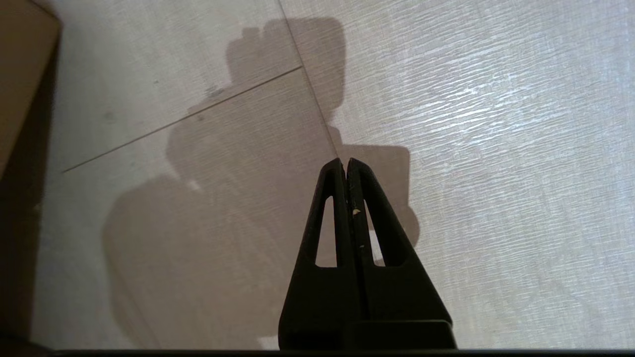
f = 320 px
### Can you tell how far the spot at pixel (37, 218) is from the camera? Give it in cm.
26.1

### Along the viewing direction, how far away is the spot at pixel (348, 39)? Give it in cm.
18.3

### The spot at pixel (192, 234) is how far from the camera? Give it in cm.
24.1

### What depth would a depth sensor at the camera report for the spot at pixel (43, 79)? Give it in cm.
21.9

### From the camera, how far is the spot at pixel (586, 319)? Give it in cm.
20.6

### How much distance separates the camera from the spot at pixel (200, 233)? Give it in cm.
23.9

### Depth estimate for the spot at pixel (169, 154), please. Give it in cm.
22.3

